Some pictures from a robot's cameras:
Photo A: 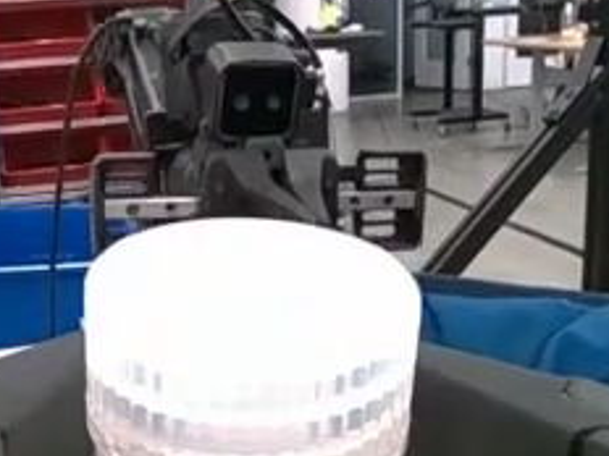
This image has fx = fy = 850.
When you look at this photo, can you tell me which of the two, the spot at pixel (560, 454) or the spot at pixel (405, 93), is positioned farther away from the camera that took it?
spot at pixel (405, 93)
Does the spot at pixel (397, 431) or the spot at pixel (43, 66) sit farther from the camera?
spot at pixel (43, 66)
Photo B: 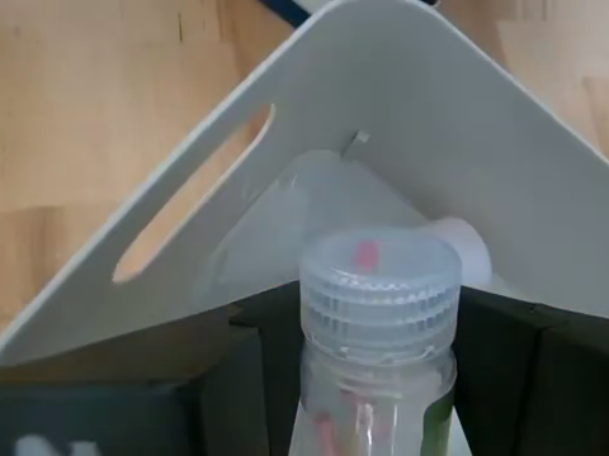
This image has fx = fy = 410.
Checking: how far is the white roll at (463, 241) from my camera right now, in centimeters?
15.8
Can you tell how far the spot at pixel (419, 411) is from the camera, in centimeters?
7.9
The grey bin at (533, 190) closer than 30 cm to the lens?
yes
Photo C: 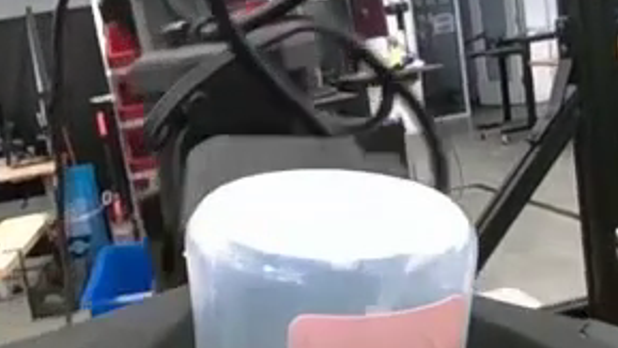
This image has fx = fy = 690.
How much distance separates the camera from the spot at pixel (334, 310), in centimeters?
8.1
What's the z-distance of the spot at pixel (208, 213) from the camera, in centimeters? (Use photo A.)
43.1
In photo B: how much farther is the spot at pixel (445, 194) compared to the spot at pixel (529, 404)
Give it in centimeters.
10.0
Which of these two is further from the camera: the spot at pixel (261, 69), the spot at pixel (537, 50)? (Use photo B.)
spot at pixel (537, 50)
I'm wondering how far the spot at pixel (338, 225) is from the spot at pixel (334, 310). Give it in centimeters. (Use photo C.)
1.3
